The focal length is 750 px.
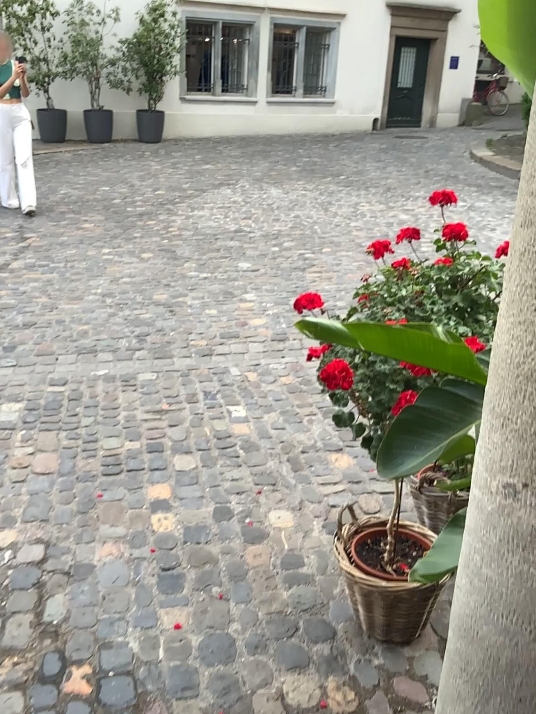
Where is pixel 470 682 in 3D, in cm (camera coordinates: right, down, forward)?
(28, 45, 106)

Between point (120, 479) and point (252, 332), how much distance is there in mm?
1736

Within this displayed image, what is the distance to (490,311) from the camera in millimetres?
2006

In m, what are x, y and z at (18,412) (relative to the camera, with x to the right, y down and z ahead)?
(-1.17, 0.26, 3.47)

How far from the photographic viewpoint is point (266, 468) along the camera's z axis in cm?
303

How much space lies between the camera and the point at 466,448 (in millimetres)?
1726

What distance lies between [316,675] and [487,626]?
1.09 m

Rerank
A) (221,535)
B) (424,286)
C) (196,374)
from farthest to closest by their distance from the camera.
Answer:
(196,374)
(221,535)
(424,286)

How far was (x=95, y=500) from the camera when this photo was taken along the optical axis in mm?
2788

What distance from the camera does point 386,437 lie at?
143 cm

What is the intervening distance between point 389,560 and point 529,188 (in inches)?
58.3

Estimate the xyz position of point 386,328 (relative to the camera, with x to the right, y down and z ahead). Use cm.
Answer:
(21, -5, 133)

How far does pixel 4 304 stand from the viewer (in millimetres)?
4929

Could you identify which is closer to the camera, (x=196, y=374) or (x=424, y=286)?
(x=424, y=286)

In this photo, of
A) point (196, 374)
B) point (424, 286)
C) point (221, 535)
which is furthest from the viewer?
point (196, 374)

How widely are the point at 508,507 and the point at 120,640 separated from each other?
4.84ft

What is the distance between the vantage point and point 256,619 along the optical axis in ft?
7.21

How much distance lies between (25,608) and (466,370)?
5.16 ft

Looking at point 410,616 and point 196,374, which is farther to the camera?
point 196,374

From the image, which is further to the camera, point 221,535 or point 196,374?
point 196,374

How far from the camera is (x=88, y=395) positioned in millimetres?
3679

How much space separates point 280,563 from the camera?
245 centimetres

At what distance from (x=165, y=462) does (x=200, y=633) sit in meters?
1.03
